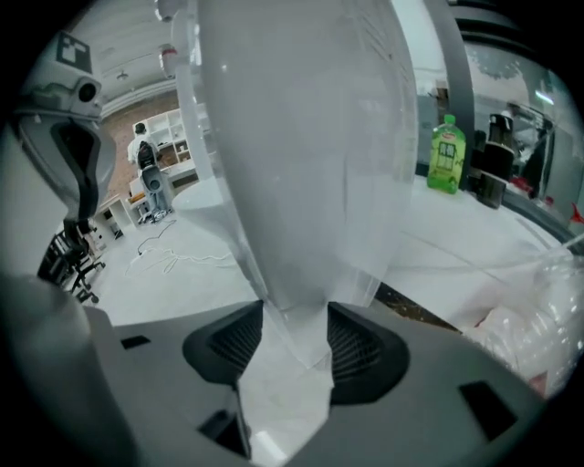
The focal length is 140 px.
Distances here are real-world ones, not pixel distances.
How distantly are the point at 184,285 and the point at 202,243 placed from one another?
38.5 centimetres

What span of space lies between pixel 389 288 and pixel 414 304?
0.327ft

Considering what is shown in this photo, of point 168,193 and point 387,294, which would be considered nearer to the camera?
point 387,294

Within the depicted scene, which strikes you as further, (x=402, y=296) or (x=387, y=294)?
(x=387, y=294)

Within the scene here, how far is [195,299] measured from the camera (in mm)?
523

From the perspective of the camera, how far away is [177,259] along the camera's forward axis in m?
0.780

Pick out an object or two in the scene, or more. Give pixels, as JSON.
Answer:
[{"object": "counter", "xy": [474, 223]}, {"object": "floor", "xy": [164, 274]}, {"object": "green bottle", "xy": [447, 159]}]

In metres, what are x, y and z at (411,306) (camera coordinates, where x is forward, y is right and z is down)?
(0.333, 0.381, 0.232)

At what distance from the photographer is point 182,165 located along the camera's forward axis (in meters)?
1.903

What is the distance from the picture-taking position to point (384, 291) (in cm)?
40.9

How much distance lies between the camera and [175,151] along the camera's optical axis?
1.919 meters

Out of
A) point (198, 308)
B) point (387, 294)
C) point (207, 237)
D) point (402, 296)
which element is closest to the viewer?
point (402, 296)

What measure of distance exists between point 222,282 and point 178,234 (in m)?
0.948

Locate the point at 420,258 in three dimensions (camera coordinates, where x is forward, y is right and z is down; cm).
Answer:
(27.2, 31.7, 6.1)

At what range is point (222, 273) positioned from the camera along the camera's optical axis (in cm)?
65.2

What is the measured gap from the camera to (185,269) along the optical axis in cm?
69.4

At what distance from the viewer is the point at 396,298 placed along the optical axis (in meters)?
0.376

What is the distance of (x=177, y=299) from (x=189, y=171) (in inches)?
100.28
